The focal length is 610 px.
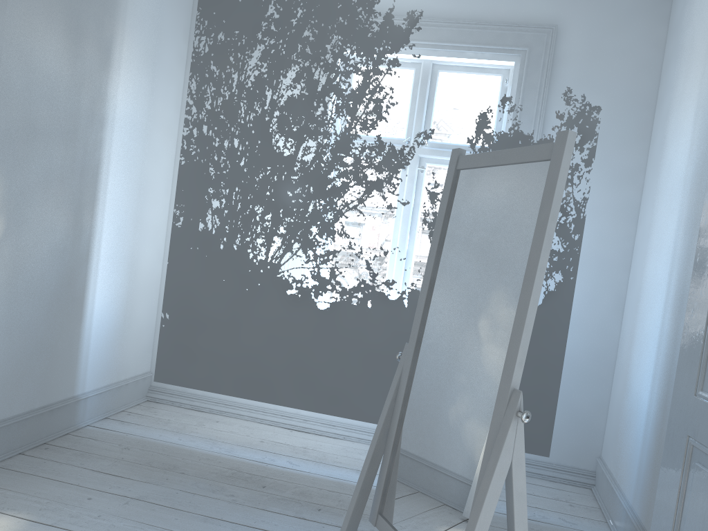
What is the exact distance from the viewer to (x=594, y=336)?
344 cm

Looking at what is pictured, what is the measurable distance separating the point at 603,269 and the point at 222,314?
2.12m

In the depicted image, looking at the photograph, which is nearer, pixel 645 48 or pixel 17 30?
pixel 17 30

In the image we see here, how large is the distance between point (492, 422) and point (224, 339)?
2.17 meters

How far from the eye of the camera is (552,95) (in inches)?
136

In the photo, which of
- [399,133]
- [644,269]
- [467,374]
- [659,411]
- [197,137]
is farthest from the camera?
[399,133]

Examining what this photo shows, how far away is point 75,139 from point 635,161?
2.93m

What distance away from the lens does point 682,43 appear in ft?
9.87

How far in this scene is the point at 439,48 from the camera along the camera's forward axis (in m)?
3.56

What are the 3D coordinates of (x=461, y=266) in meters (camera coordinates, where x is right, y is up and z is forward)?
(0.29, 0.03, 1.68)

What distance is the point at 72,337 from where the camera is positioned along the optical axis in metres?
3.18

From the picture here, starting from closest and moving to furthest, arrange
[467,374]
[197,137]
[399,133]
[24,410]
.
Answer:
[467,374] → [24,410] → [197,137] → [399,133]

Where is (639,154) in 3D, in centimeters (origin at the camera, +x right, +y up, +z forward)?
(157, 67, 337)

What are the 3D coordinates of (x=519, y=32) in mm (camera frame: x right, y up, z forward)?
(934, 1380, 3459)

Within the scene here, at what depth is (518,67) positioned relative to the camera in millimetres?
3486

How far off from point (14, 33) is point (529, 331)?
2415mm

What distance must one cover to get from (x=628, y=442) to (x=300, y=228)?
76.2 inches

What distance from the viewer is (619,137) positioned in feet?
11.1

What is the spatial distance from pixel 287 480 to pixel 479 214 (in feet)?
6.16

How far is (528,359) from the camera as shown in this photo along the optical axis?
300 cm

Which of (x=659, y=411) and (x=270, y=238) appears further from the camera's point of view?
(x=270, y=238)

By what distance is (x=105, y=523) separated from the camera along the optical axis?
233 centimetres

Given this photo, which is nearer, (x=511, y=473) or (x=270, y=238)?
(x=511, y=473)
